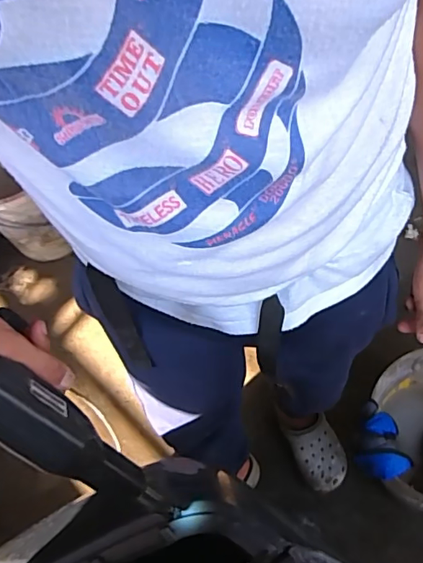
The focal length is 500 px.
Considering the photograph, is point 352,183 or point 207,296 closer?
point 352,183

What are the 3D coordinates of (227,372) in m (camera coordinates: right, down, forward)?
(0.027, 0.137, 0.730)

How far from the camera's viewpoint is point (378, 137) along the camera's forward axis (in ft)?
1.15

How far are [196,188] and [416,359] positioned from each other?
2.809 feet

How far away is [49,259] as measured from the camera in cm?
179.0

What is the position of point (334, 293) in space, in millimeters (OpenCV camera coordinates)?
(129, 14, 498)

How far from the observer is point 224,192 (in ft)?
1.01

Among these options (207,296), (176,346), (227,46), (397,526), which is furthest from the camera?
(397,526)

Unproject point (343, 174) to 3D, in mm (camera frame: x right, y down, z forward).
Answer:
(95, -75, 348)

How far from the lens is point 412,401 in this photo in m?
1.13

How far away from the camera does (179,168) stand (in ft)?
0.95

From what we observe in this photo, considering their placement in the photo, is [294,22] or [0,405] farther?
[0,405]

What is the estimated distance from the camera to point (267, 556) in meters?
0.40

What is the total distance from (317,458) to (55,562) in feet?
2.56

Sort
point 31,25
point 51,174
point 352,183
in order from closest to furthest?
point 31,25, point 51,174, point 352,183

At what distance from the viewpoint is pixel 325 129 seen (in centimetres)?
29.4

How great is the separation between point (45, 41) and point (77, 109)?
0.04 m

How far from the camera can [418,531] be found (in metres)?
1.08

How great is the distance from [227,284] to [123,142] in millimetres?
161

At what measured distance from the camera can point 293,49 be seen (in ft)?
0.79

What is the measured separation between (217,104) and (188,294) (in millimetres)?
189

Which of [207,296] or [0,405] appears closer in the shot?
[0,405]
